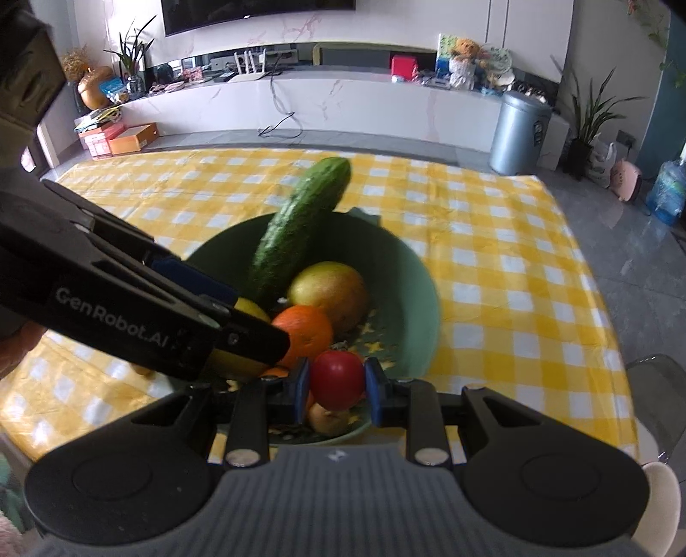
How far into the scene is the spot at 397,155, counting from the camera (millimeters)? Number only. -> 1400
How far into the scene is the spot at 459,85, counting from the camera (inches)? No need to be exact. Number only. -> 53
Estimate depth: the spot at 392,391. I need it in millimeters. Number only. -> 105
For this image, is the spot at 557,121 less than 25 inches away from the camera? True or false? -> False
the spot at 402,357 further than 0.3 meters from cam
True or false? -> False
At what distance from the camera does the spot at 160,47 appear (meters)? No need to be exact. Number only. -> 1.46
